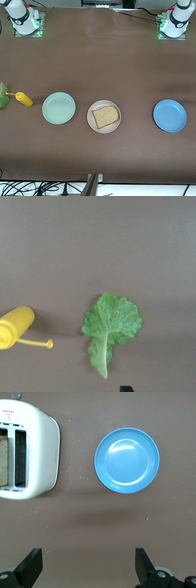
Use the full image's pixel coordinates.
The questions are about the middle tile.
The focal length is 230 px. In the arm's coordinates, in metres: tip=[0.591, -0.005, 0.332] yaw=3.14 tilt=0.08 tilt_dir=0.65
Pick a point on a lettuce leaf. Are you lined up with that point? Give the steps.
Lettuce leaf: at (110, 324)
Going straight down, the gripper lands at: (73, 309)
Gap right in the picture ≈ 0.077 m
Gap up in the picture ≈ -0.028 m
Picture right, in the arm's axes = (cos(yaw), sin(yaw)) = (cos(3.14), sin(3.14)) = (-1.000, 0.002)
Picture up, in the arm's axes = (-sin(yaw), cos(yaw)) = (-0.002, -1.000)
Move = gap right * picture right + gap up * picture up = 0.077 * (-1.000, 0.002) + (-0.028) * (-0.002, -1.000) = (-0.077, 0.028) m
Goal = tip + move = (0.591, -0.005) + (-0.077, 0.028) = (0.514, 0.023) m
Length of the move = sqrt((-0.077)^2 + 0.028^2) = 0.082 m
Lined up (within 0.02 m)? 0.082 >= 0.02, so no
